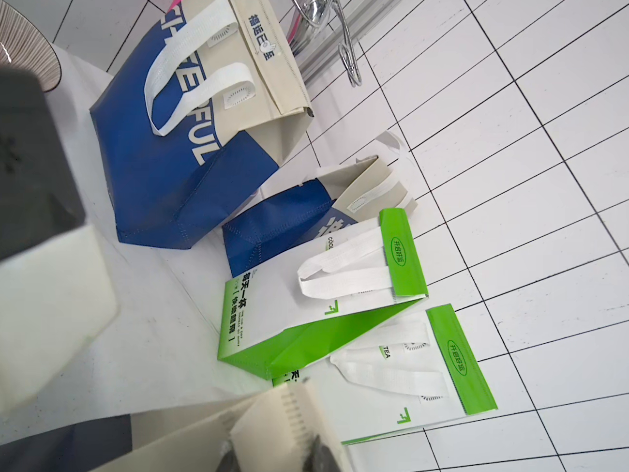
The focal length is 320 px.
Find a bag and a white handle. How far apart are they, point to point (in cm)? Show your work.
Bag: at (196, 143), depth ≈ 31.3 cm
White handle: at (212, 24), depth ≈ 32.2 cm
Gap across the image ≈ 11.5 cm
Depth gap = 32.2 − 31.3 = 0.9 cm
Total distance = √(gap across the image² + depth gap²) = √(11.5² + 0.9²) = 11.5 cm
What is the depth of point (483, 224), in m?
0.51
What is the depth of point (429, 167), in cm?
55.4
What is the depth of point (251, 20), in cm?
32.5
